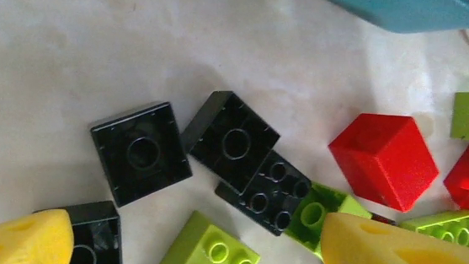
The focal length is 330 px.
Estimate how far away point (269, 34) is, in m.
0.17
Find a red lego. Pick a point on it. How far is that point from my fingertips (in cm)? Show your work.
Where the fingertips would meet: at (196, 228), depth ~ 9.4 cm
Red lego: at (381, 154), depth ~ 15.8 cm
Forward = object depth - fingertip depth = 15.8 - 9.4 = 6.4 cm
Right of the fingertips ~ 9.0 cm
Down from the fingertips ~ -1.1 cm
Distance = sqrt(forward**2 + right**2 + down**2) = sqrt(6.4**2 + 9.0**2 + (-1.1)**2) = 11.1 cm
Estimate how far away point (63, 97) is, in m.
0.14
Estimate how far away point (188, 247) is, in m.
0.14
